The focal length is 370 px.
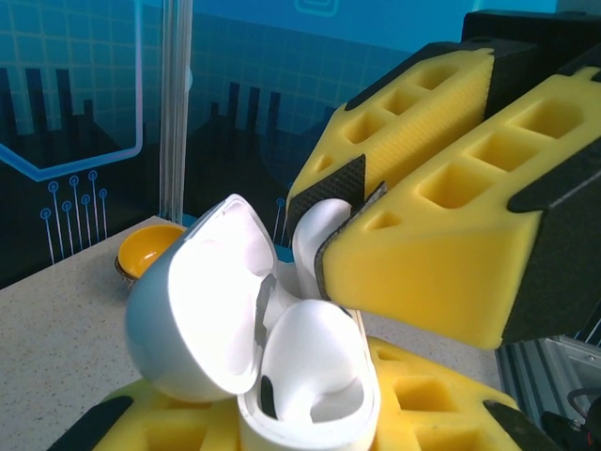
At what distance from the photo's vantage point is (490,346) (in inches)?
2.99

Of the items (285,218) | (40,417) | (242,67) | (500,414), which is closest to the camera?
(500,414)

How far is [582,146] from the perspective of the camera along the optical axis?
0.061 meters

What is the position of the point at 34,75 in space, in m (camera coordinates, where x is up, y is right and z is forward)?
(0.201, -0.358, 0.486)

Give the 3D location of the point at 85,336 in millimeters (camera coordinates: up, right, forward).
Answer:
(-145, -278, 469)

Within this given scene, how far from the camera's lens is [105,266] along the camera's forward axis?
0.607 meters

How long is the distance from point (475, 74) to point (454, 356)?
558mm

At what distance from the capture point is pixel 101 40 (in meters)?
0.563

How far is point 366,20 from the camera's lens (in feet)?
1.911

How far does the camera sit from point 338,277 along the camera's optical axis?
2.92 inches

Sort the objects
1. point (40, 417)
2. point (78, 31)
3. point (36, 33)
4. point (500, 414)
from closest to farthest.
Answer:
1. point (500, 414)
2. point (40, 417)
3. point (36, 33)
4. point (78, 31)

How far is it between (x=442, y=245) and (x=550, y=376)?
645 millimetres

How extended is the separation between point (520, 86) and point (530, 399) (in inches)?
21.97

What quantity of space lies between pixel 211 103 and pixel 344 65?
0.901 ft

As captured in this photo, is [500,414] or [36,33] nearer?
[500,414]

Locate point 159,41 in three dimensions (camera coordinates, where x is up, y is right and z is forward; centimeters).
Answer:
(33.8, -26.1, 67.0)

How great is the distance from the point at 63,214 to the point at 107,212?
91mm

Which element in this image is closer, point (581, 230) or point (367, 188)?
point (581, 230)

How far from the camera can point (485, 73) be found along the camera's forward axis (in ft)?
0.291

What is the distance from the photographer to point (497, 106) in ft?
0.312

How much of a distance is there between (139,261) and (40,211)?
17.1 cm

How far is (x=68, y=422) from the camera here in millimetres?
368

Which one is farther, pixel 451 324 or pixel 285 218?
pixel 285 218
